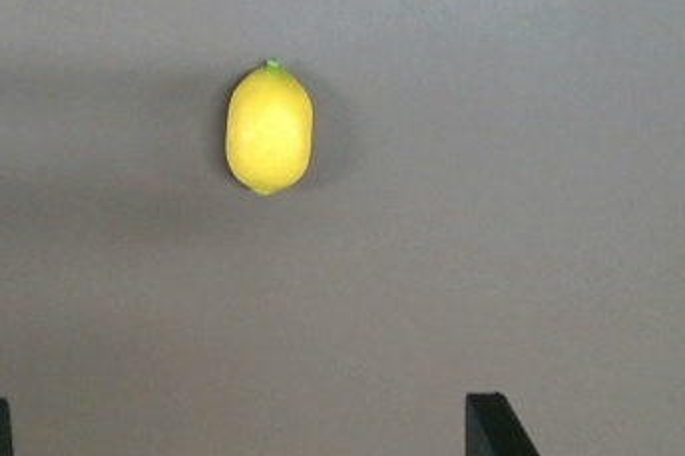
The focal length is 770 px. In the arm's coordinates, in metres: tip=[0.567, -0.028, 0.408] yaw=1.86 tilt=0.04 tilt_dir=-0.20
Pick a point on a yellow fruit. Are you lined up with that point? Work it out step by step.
Yellow fruit: at (271, 110)
Spot straight below the gripper: (280, 134)
Offset right in the picture ≈ -0.006 m
Offset up in the picture ≈ 0.015 m
Picture right, in the arm's axes = (cos(yaw), sin(yaw)) = (cos(1.86), sin(1.86)) = (-0.285, 0.958)
Picture up, in the arm's axes = (-sin(yaw), cos(yaw)) = (-0.958, -0.285)
Move = offset right × picture right + offset up × picture up = -0.006 × (-0.285, 0.958) + 0.015 × (-0.958, -0.285) = (-0.013, -0.010) m
Target = tip + move = (0.567, -0.028) + (-0.013, -0.010) = (0.554, -0.038) m
Distance to move = √((-0.013)² + (-0.010)²) = 0.016 m
Lined up (within 0.02 m)? 0.016 < 0.02, so yes
